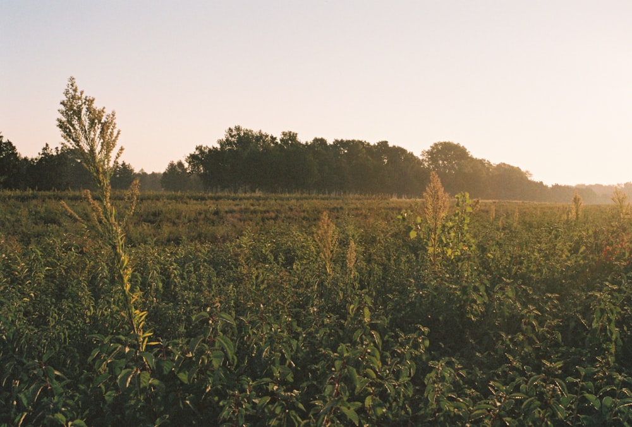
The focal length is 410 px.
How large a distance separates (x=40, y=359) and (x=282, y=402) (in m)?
2.53

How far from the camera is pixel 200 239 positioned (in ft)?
33.6

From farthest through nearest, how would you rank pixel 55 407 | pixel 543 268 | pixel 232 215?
pixel 232 215 → pixel 543 268 → pixel 55 407

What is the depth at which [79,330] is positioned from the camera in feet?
13.7

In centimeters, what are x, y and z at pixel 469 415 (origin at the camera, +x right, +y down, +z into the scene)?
(108, 143, 290)

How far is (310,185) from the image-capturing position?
5362 centimetres

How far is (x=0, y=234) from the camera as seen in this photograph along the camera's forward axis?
8289 mm

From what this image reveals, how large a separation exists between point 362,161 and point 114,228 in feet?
198

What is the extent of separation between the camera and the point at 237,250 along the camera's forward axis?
23.1 ft

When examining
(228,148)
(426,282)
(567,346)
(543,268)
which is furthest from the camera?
(228,148)

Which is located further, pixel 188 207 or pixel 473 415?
pixel 188 207

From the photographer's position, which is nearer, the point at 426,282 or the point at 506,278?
the point at 426,282

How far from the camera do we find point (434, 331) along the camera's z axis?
15.3 feet

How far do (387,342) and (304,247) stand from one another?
160 inches

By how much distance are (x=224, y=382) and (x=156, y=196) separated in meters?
19.3

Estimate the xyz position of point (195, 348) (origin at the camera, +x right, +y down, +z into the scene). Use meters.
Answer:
(-0.85, 0.95, 2.91)

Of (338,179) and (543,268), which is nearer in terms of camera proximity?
(543,268)

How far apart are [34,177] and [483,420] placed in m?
42.7

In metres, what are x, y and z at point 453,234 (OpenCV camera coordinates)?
(2.32, 0.36, 6.94)

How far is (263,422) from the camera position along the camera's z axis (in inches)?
115

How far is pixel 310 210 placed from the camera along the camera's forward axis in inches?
661

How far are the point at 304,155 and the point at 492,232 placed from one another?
45.2 m

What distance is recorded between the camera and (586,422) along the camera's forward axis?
115 inches
